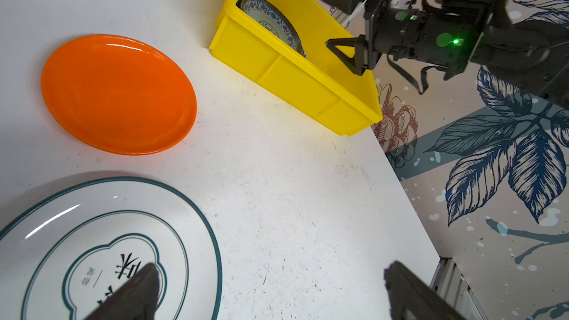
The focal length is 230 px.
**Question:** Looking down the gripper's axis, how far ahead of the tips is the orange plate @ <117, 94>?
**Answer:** 0.203 m from the fingertips.

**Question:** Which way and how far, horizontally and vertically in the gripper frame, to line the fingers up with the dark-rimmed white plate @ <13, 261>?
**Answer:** Shift 0.194 m left and 0.067 m down.

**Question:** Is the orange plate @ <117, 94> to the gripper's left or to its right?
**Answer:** I'm going with left.

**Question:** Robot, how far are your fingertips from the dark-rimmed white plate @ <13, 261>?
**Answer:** 0.212 m away.

